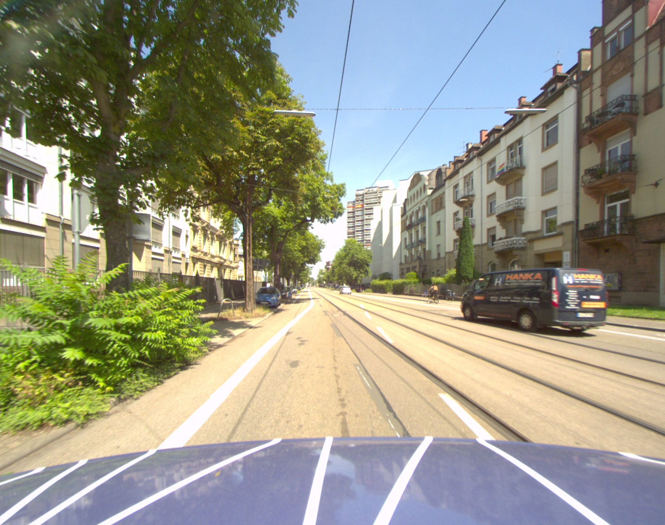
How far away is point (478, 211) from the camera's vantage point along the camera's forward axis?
3322 cm

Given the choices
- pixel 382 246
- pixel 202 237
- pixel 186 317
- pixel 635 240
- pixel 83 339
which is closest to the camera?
pixel 83 339

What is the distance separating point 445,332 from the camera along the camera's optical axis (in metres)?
8.30

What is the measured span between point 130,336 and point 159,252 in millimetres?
25138

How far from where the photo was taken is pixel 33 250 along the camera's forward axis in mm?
13912

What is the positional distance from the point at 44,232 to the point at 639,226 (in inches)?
1254

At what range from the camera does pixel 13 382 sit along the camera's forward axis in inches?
130

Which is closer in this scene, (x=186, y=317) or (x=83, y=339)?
(x=83, y=339)

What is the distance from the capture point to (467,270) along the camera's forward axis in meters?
25.8

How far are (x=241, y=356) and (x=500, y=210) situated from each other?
28.3m

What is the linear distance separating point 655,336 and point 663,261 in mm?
11985

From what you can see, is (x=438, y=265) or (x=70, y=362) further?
(x=438, y=265)

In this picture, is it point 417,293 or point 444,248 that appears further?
point 444,248

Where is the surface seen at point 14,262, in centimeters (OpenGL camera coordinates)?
(-1409, -5, -1294)

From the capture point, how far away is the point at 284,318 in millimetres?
14775

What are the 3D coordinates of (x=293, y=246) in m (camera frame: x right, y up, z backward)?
(-4.78, 1.80, -35.85)

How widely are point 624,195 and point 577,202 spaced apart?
2906 mm

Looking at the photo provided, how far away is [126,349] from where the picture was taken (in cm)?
413

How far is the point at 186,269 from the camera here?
3189 cm

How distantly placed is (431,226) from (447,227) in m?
5.66

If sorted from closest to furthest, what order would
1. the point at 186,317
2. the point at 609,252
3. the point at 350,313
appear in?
1. the point at 186,317
2. the point at 350,313
3. the point at 609,252

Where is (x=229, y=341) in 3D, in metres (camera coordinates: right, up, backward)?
(-3.20, -2.47, -8.93)

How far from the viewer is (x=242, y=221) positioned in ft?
50.1
